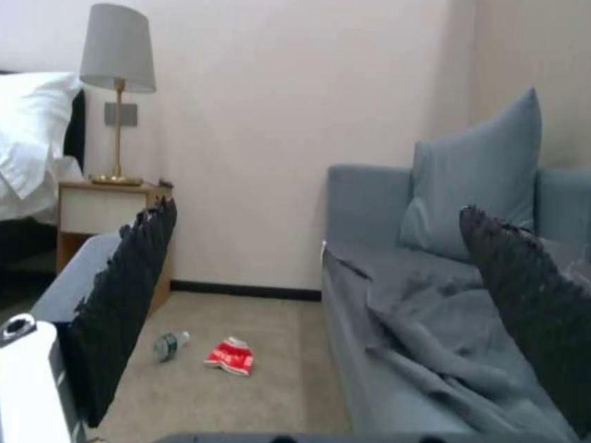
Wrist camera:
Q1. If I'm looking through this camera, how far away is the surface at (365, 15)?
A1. 182.9 cm from the camera.

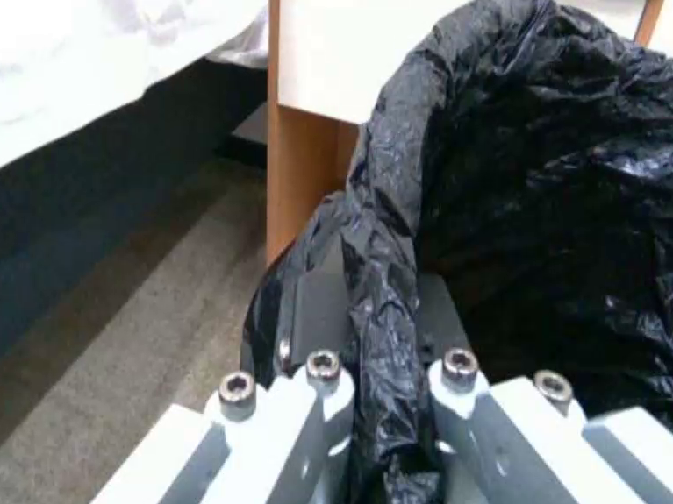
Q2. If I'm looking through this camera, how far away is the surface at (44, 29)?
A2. 26.9 cm from the camera.

